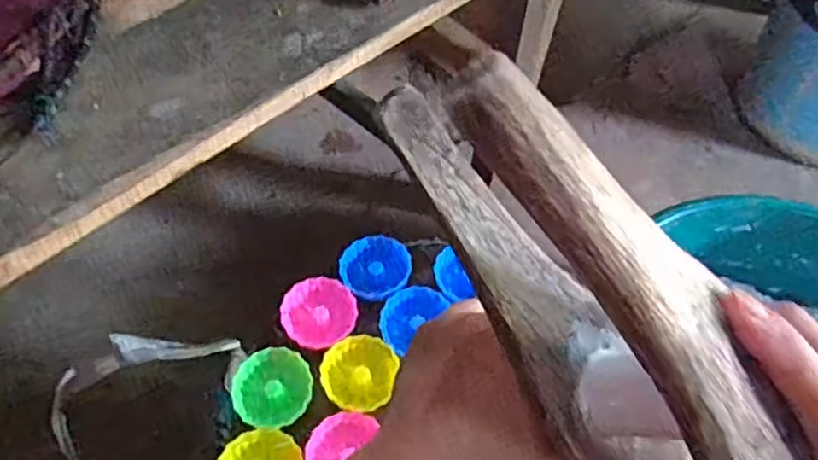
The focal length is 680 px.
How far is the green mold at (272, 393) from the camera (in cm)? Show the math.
Edges: (230, 386), (314, 386)
Real size ≈ 6.6 cm
Size in pixels = 314 - 230 = 84 px
Depth = focal length · real size / size in pixels = 680 · 6.6 / 84 = 53.4 cm
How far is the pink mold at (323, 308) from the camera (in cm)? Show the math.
Edges: (279, 313), (358, 313)
Real size ≈ 6.7 cm
Size in pixels = 358 - 279 = 79 px
Depth = focal length · real size / size in pixels = 680 · 6.7 / 79 = 57.7 cm
